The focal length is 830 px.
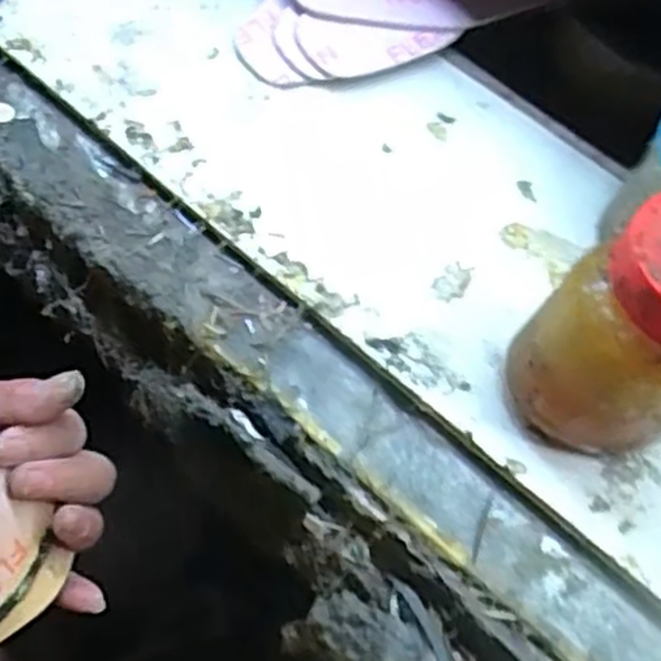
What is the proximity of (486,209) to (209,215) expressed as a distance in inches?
6.07

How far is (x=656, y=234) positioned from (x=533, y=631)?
0.175 metres

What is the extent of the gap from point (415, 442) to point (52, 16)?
323 millimetres

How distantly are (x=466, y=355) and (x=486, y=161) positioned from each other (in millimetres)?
131

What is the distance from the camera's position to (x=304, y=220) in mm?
437

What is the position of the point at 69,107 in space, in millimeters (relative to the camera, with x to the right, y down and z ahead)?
(-147, -126, 449)

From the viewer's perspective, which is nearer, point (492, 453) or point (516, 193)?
point (492, 453)

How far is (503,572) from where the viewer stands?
0.386 m

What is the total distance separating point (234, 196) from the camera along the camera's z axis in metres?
0.438

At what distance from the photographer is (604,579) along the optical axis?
1.293 feet

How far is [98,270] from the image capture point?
1.366 feet

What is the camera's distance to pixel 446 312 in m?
0.432

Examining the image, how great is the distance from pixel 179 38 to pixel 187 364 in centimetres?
20.9

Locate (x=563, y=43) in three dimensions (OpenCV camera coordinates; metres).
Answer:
(0.142, -0.179, 0.529)

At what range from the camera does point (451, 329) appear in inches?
16.84

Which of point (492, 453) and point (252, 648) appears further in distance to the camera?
point (252, 648)

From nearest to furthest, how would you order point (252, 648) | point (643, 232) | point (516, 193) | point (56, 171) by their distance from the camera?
point (643, 232), point (56, 171), point (516, 193), point (252, 648)

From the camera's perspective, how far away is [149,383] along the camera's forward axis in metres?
0.429

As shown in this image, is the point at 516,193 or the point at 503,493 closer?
the point at 503,493

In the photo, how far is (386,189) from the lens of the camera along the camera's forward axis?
45.9 centimetres

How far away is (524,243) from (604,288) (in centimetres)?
12.8

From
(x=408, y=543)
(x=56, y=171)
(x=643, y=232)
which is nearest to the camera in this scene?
(x=643, y=232)

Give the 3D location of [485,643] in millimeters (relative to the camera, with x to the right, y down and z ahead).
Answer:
(65, 135, 381)
